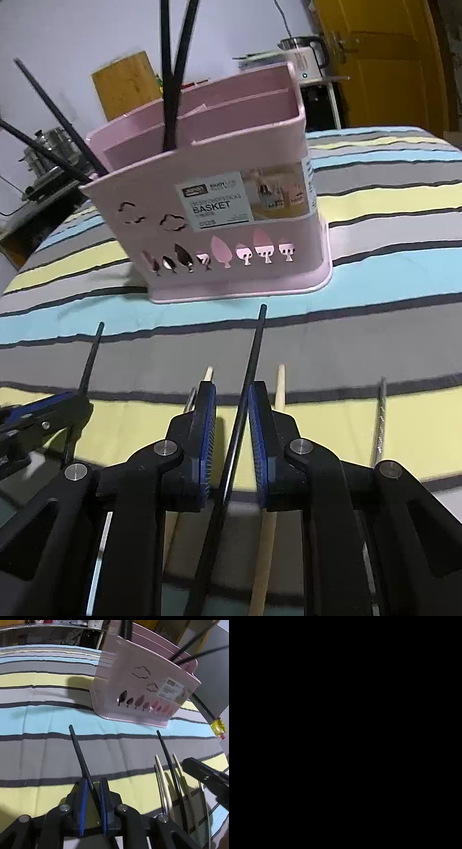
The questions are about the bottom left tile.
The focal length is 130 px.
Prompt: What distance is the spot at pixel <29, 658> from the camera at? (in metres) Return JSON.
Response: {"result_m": 0.228}

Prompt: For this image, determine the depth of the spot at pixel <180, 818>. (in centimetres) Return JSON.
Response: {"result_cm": 13.5}

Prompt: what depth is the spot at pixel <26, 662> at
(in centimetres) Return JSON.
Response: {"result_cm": 21.0}

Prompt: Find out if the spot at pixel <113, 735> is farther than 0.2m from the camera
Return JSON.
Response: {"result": false}

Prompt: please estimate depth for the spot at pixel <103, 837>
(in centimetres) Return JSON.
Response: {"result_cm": 9.2}

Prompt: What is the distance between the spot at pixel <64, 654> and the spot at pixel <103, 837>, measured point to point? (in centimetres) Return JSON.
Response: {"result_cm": 39.8}

